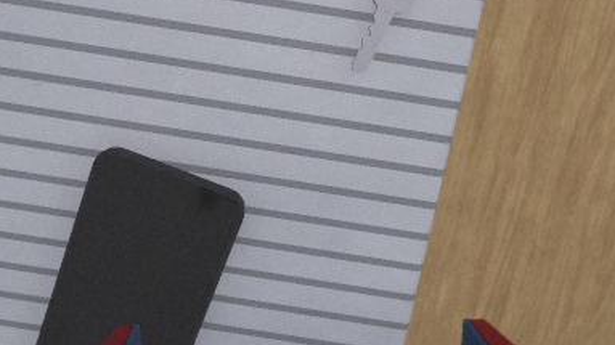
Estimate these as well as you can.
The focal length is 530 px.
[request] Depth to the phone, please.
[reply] Around 23.4 centimetres.
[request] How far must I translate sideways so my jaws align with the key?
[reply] 3.8 centimetres right.
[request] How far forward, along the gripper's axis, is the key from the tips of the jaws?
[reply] Around 7.6 centimetres.
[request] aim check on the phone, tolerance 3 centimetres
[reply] No.
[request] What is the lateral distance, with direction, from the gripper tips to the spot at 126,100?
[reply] 7.0 centimetres left.
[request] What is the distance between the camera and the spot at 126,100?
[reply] Around 22.5 centimetres.
